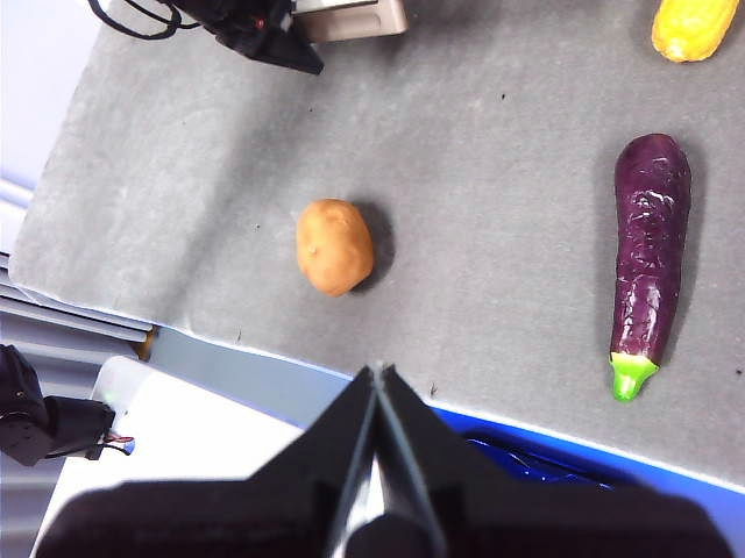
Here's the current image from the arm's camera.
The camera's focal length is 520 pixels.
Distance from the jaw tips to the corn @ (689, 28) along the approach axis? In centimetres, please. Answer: I'd say 25.7 centimetres.
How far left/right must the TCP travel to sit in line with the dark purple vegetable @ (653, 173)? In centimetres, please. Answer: 16.4 centimetres to the right.
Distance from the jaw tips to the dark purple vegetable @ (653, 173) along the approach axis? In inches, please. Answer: 8.0 inches from the fingertips.
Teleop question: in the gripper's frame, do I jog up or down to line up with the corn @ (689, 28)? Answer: Move up.
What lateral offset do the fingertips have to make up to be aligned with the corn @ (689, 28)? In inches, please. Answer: I'd say 7.8 inches to the right.
